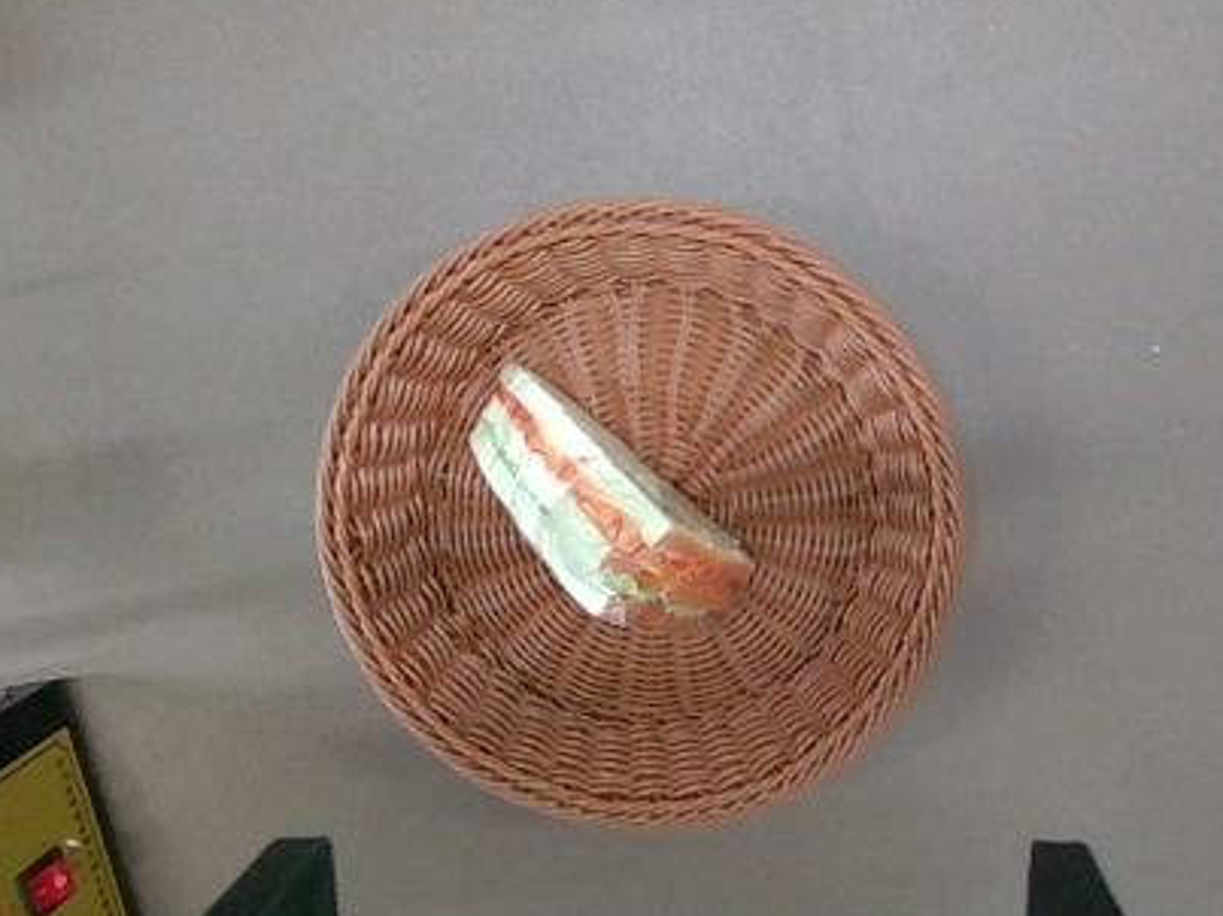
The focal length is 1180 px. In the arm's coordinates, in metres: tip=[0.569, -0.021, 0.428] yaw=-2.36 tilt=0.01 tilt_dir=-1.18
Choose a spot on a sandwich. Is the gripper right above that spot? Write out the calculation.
Sandwich: at (605, 501)
Where the gripper would land: (746, 455)
Error right in the image ≈ -0.056 m
Error up in the image ≈ -0.005 m
Image right, in the arm's axes = (cos(yaw), sin(yaw)) = (cos(-2.36), sin(-2.36)) = (-0.710, -0.704)
Image up, in the arm's axes = (-sin(yaw), cos(yaw)) = (0.704, -0.710)
Move = error right * image right + error up * image up = -0.056 * (-0.710, -0.704) + (-0.005) * (0.704, -0.710) = (0.036, 0.043) m
Target = tip + move = (0.569, -0.021) + (0.036, 0.043) = (0.605, 0.022) m
Length of the move = sqrt(0.036^2 + 0.043^2) = 0.056 m
Lined up (within 0.02 m)? 0.056 >= 0.02, so no
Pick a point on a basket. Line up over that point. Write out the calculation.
Basket: at (848, 653)
Where the gripper would land: (746, 455)
Error right in the image ≈ 0.047 m
Error up in the image ≈ -0.097 m
Image right, in the arm's axes = (cos(yaw), sin(yaw)) = (cos(-2.36), sin(-2.36)) = (-0.710, -0.704)
Image up, in the arm's axes = (-sin(yaw), cos(yaw)) = (0.704, -0.710)
Move = error right * image right + error up * image up = 0.047 * (-0.710, -0.704) + (-0.097) * (0.704, -0.710) = (-0.102, 0.036) m
Target = tip + move = (0.569, -0.021) + (-0.102, 0.036) = (0.467, 0.015) m
Length of the move = sqrt((-0.102)^2 + 0.036^2) = 0.108 m
Lined up before the move (within 0.02 m)? 0.108 >= 0.02, so no
